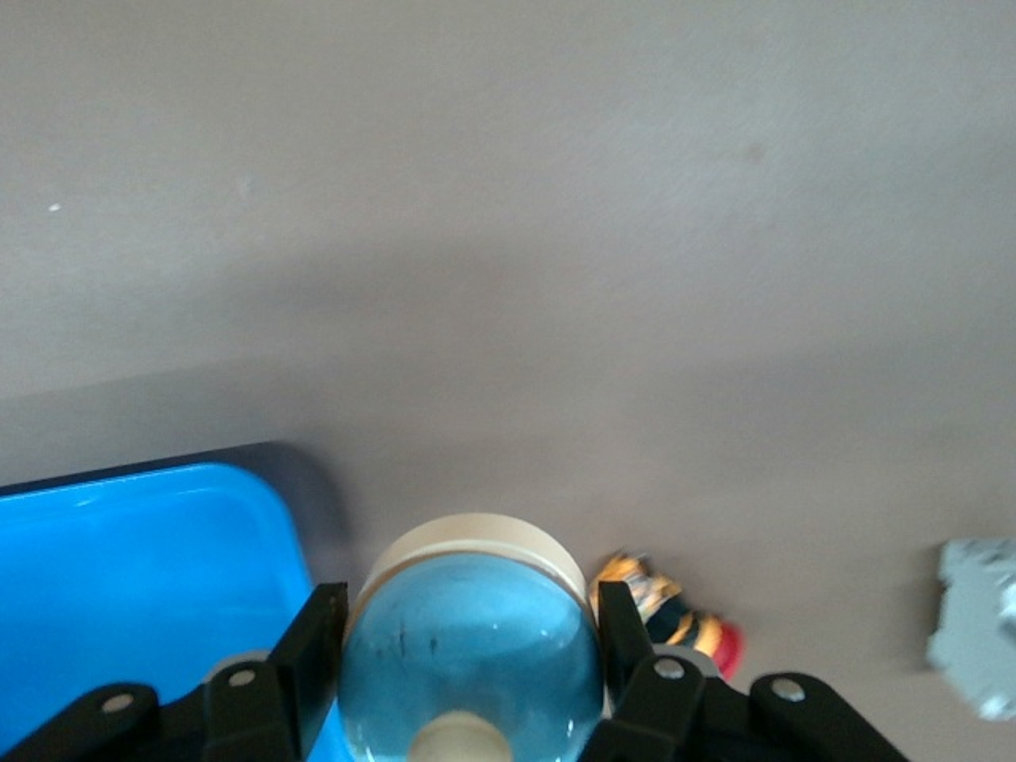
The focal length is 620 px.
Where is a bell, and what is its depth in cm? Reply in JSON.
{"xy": [472, 651], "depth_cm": 12.0}
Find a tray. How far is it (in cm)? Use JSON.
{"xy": [143, 588], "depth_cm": 33.6}
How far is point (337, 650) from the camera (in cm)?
14.1
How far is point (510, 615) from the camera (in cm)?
12.5
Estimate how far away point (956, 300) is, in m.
0.296
